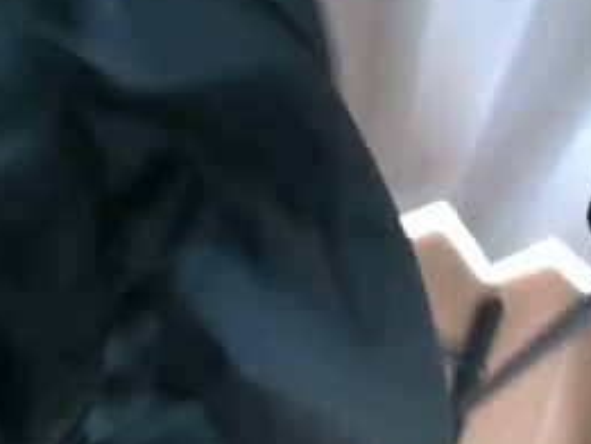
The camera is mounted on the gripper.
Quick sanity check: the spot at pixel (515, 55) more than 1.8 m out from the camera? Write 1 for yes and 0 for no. 0
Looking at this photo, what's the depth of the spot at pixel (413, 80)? It's roughly 93.1 cm from the lens.
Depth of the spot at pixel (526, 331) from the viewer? 123.3 cm from the camera.
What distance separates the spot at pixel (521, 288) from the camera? It's roughly 126.6 cm from the lens.
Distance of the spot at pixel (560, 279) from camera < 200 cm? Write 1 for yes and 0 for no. 1
